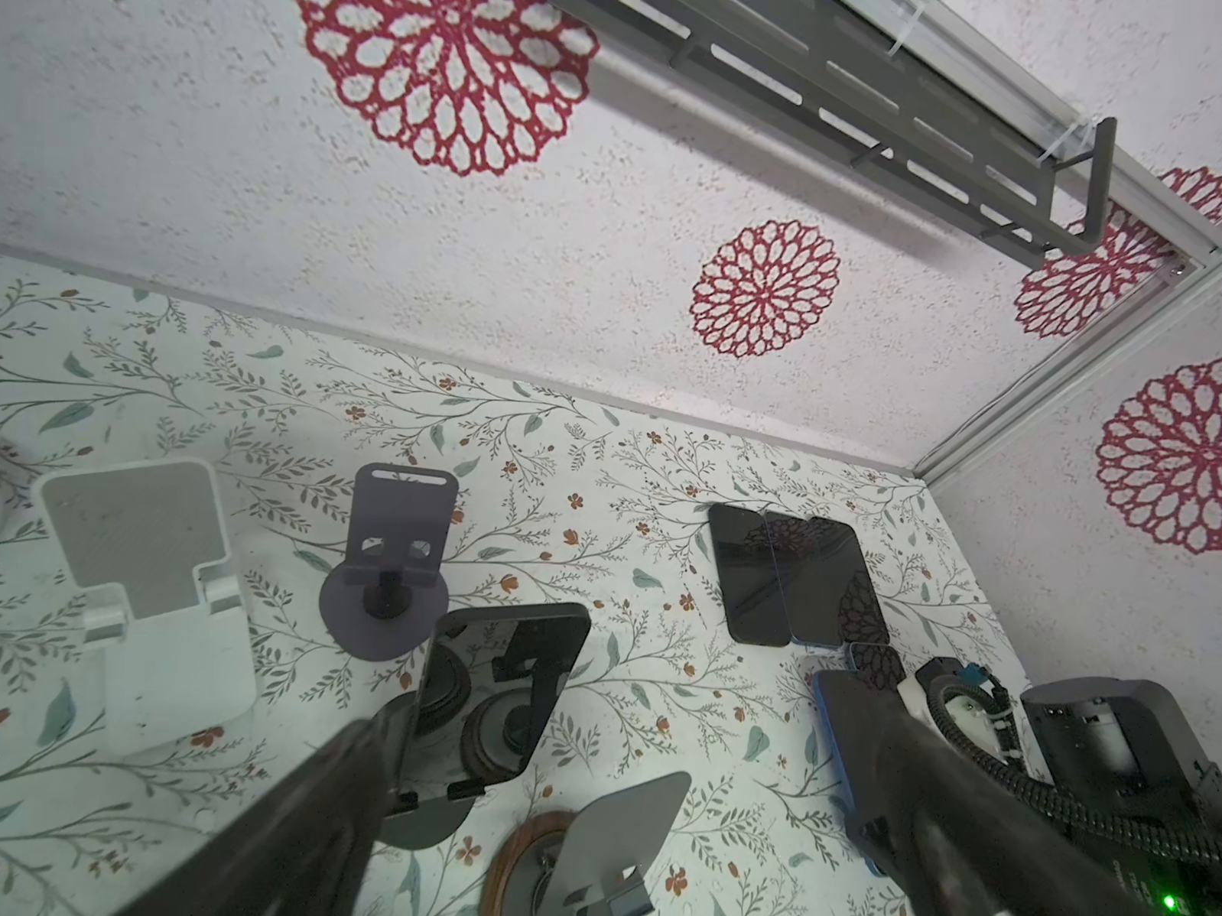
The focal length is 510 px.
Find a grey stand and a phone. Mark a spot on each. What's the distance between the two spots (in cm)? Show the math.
Grey stand: at (583, 874), depth ~ 24.0 cm
Phone: at (741, 530), depth ~ 55.8 cm
Difference across the image ~ 16.9 cm
Depth difference = 55.8 - 24.0 = 31.8 cm
Total distance = sqrt(difference across the image**2 + depth difference**2) = sqrt(16.9**2 + 31.8**2) = 36.0 cm
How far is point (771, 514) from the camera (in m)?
0.591
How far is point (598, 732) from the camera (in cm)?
38.2
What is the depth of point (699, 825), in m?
0.373
